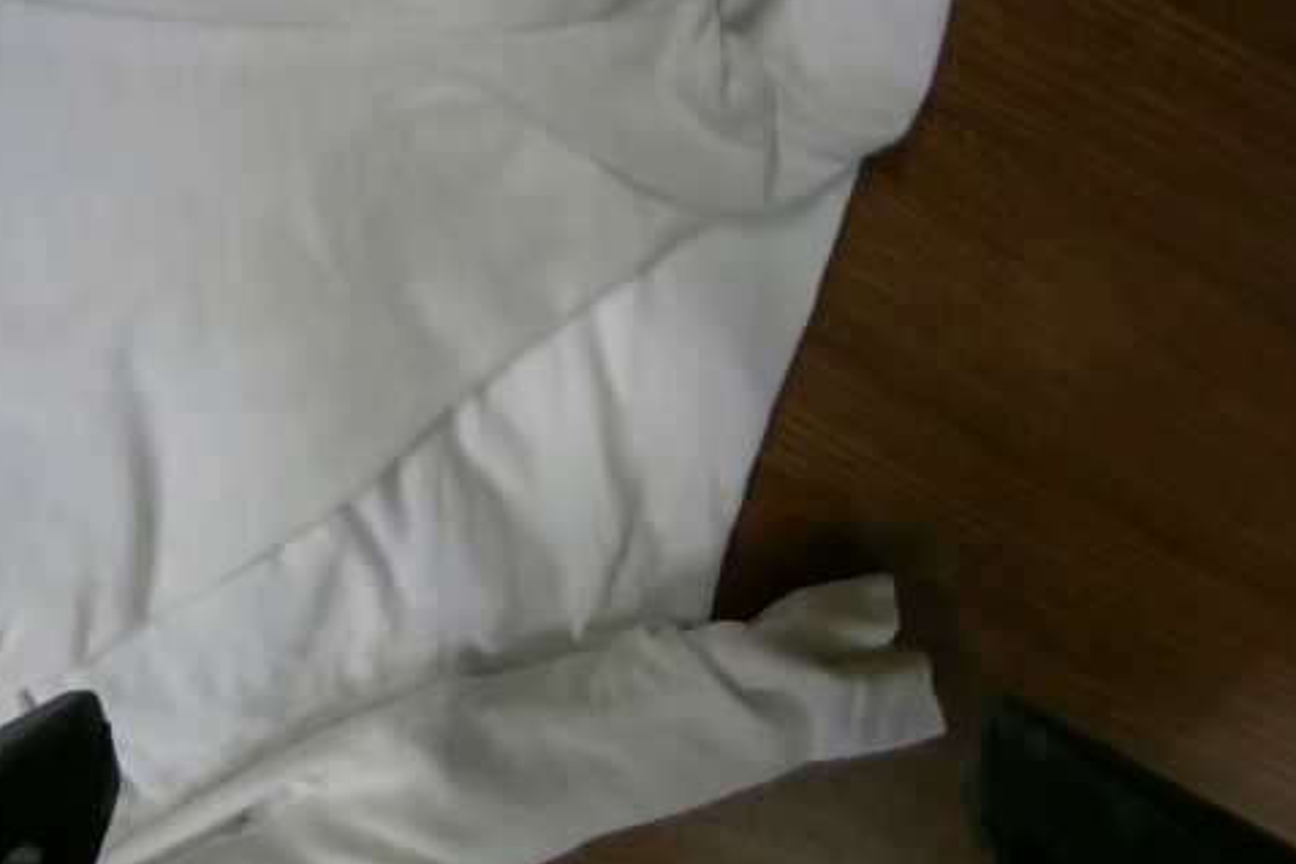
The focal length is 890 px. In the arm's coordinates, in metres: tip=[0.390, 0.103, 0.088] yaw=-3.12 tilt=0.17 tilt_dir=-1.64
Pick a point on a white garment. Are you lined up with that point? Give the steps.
White garment: at (254, 256)
Where the gripper would land: (538, 458)
Error right in the picture ≈ -0.050 m
Error up in the picture ≈ 0.044 m
Picture right, in the arm's axes = (cos(yaw), sin(yaw)) = (cos(-3.12), sin(-3.12)) = (-1.000, -0.022)
Picture up, in the arm's axes = (-sin(yaw), cos(yaw)) = (0.022, -1.000)
Move = error right · picture right + error up · picture up = -0.050 · (-1.000, -0.022) + 0.044 · (0.022, -1.000) = (0.051, -0.043) m
New position = tip + move = (0.390, 0.103) + (0.051, -0.043) = (0.441, 0.060) m
Length of the move = √(0.051² + (-0.043)²) = 0.067 m
Lined up (within 0.02 m)? 0.067 ≥ 0.02, so no
